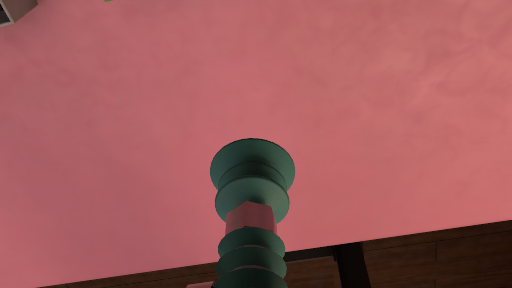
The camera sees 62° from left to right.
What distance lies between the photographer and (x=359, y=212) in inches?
22.16

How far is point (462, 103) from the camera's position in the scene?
0.463 metres

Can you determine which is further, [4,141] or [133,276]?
[133,276]

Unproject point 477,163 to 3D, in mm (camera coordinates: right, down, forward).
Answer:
(267, 24, 512)

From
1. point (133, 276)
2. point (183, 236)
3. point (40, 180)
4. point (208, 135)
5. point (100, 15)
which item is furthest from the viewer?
point (133, 276)

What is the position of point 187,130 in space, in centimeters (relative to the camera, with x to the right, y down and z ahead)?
(-7.8, -1.5, 48.6)

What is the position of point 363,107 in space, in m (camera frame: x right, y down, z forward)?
(0.118, -0.040, 0.467)

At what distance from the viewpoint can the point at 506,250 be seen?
5.867ft

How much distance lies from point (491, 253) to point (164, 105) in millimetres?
1801

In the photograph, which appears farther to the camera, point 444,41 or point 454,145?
point 454,145

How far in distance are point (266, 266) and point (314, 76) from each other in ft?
1.215

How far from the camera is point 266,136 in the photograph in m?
0.490

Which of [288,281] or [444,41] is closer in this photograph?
[444,41]

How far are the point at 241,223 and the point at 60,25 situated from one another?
15.27 inches

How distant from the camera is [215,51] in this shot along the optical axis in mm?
428

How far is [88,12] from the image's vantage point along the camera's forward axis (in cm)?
40.6

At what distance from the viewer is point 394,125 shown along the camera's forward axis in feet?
1.576

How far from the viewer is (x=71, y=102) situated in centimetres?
46.5

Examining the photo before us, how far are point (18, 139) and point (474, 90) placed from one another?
1.686ft

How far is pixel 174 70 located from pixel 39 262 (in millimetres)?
391

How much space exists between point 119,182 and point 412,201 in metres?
0.375

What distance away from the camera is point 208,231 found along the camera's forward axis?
0.586m

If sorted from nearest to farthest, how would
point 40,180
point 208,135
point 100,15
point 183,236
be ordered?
point 100,15
point 208,135
point 40,180
point 183,236
